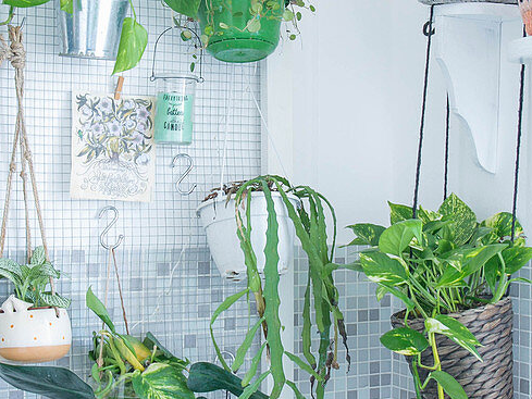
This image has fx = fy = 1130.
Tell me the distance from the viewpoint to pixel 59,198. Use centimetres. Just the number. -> 178
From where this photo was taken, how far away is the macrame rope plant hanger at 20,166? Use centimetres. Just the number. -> 175
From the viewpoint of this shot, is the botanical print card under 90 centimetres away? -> No
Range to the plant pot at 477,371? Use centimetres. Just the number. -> 159
